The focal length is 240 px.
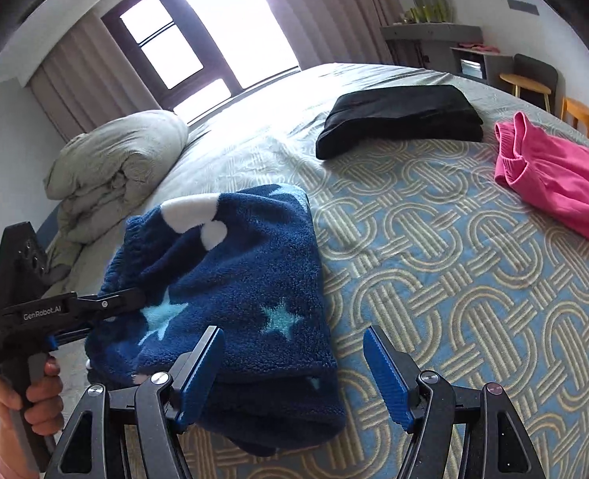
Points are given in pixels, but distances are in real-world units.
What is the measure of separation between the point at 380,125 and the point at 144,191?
0.752m

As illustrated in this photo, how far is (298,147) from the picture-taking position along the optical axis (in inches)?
16.76

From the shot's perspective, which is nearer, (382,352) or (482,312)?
(382,352)

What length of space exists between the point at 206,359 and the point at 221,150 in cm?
66.0

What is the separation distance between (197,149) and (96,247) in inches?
21.68

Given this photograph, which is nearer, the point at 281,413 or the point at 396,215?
the point at 281,413

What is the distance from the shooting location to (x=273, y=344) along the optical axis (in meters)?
0.136

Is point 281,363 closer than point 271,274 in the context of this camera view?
Yes

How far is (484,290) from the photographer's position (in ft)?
0.469

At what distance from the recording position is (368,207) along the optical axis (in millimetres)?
253

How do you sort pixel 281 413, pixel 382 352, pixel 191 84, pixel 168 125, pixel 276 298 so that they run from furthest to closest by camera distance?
pixel 191 84 > pixel 168 125 > pixel 276 298 > pixel 281 413 > pixel 382 352

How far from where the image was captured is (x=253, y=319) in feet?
0.488

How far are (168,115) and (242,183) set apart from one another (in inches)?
33.74

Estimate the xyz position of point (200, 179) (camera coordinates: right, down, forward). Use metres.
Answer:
(-0.228, -0.150, 0.555)

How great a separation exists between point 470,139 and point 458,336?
27.2cm

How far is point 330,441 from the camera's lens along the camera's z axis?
0.123 m

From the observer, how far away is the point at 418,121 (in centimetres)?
28.4

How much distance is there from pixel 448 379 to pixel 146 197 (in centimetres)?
89.9

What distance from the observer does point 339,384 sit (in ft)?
0.494

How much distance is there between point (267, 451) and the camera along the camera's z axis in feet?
0.407

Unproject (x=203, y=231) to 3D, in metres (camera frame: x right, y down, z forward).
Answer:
(-0.083, -0.008, 0.213)

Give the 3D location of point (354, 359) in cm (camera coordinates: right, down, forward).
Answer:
(4.5, 8.7, 15.9)

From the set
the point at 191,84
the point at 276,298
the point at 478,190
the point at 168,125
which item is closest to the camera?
the point at 276,298
